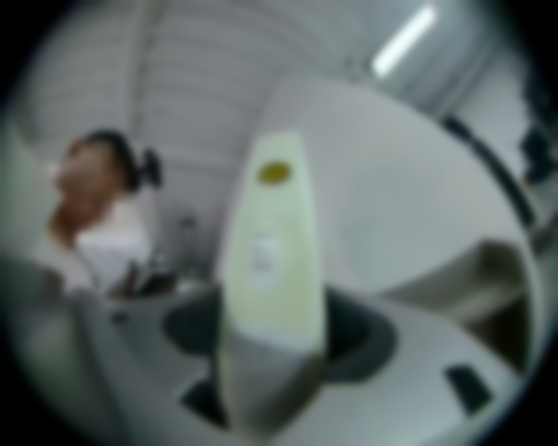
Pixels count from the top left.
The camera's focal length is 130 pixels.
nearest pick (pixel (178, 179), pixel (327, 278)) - Pixel (327, 278)
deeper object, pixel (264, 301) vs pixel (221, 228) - Pixel (221, 228)
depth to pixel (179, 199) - 1.76 metres
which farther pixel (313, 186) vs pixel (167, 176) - Pixel (167, 176)
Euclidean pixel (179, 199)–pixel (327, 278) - 2.25 metres
